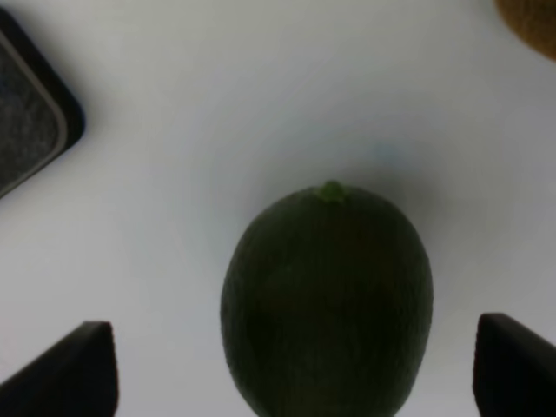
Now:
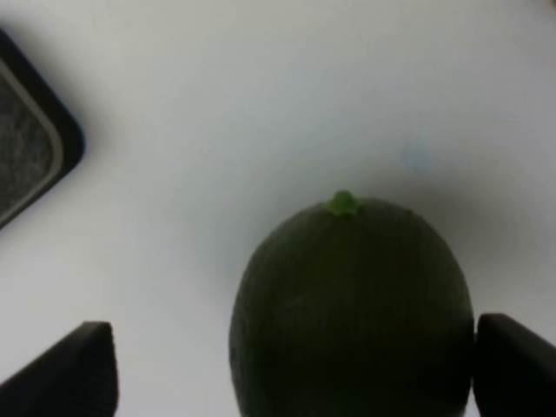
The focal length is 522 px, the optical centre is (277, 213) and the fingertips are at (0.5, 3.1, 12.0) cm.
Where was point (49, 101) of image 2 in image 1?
[54, 84]
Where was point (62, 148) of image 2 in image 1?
[67, 128]
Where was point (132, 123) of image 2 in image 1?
[130, 106]
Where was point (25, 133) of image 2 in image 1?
[33, 113]
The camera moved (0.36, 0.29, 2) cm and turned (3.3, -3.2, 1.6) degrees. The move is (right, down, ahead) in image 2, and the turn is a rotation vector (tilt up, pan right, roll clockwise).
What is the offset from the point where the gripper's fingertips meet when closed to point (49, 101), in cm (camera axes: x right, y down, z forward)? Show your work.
Match in image 1: (54, 84)
Lens distortion: small
Corrected for the turn = (54, 84) rotated by (-3.3, 3.2, -1.6) degrees = (87, 124)
Parallax in x = 87 - 49 = 38 px
Pixels from centre = 87 - 277 = -190 px
Depth = (focal length * move right - pixels from centre * move ahead) / parallax = (522 * 0.36 - (-190) * 2) / 38 = (187.92 - (-380)) / 38 = 567.92 / 38 = 14.9 cm
Right of the camera = (x - centre x) * depth / focal length = (49 - 277) * 14.9 / 522 = -6.5 cm
Down from the camera = (y - centre y) * depth / focal length = (101 - 213) * 14.9 / 522 = -3.2 cm
From the fingertips = (right, down, depth) - fingertips = (-6.5, -3.2, 14.9) - (0.5, 3.1, 12.0) = (-7.0, -6.3, 2.9) cm
Between the fingers? no
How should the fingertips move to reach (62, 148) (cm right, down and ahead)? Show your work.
Match in image 1: (67, 128)
Lens distortion: small
Corrected for the turn = (67, 128) rotated by (-3.3, 3.2, -1.6) degrees = (100, 165)
Parallax in x = 100 - 62 = 38 px
Pixels from centre = 100 - 277 = -177 px
Depth = (focal length * move right - pixels from centre * move ahead) / parallax = (522 * 0.36 - (-177) * 2) / 38 = (187.92 - (-354)) / 38 = 541.92 / 38 = 14.3 cm
Right of the camera = (x - centre x) * depth / focal length = (62 - 277) * 14.3 / 522 = -5.9 cm
Down from the camera = (y - centre y) * depth / focal length = (148 - 213) * 14.3 / 522 = -1.8 cm
From the fingertips = (right, down, depth) - fingertips = (-5.9, -1.8, 14.3) - (0.5, 3.1, 12.0) = (-6.4, -4.9, 2.3) cm
Between the fingers? no
